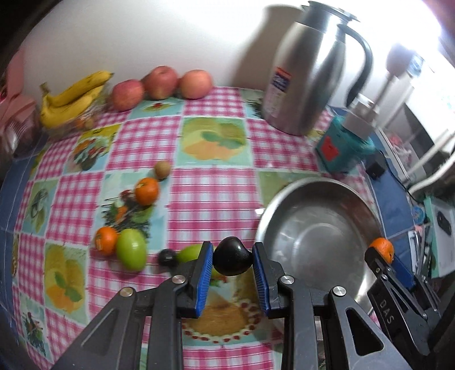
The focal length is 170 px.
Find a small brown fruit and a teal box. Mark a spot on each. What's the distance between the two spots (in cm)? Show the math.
Small brown fruit: pixel (162, 169), depth ~ 22.3 cm
Teal box: pixel (341, 151), depth ~ 23.5 cm
Difference in the image plane ~ 27.7 cm
Depth difference = 23.5 - 22.3 = 1.2 cm
Distance = sqrt(difference in the image plane**2 + depth difference**2) = sqrt(27.7**2 + 1.2**2) = 27.7 cm
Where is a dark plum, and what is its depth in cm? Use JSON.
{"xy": [232, 259], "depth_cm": 11.5}
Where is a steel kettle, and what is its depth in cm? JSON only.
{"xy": [304, 71], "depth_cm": 19.9}
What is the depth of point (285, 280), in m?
0.080
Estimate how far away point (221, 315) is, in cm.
17.4
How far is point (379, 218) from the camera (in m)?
0.256
